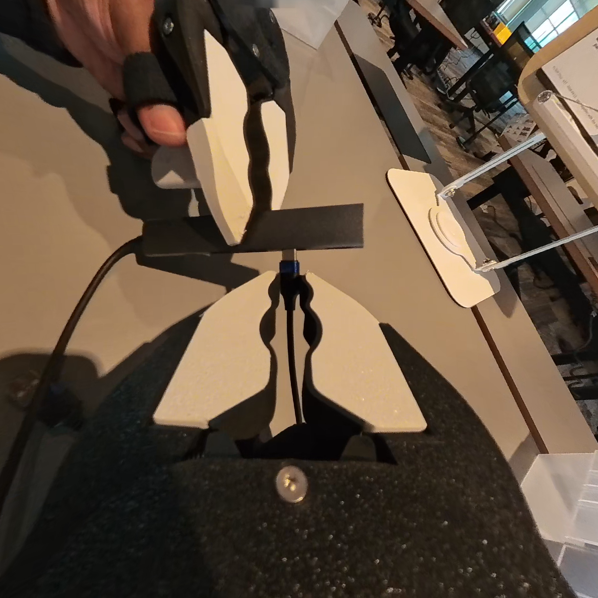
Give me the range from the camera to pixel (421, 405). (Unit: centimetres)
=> 7.1 centimetres
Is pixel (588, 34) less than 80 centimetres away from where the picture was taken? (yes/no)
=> yes
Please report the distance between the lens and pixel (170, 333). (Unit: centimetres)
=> 16.8 centimetres
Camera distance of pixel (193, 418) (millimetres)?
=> 64 millimetres
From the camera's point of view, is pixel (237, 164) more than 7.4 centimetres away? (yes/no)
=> yes
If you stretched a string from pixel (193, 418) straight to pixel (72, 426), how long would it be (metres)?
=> 0.112 metres
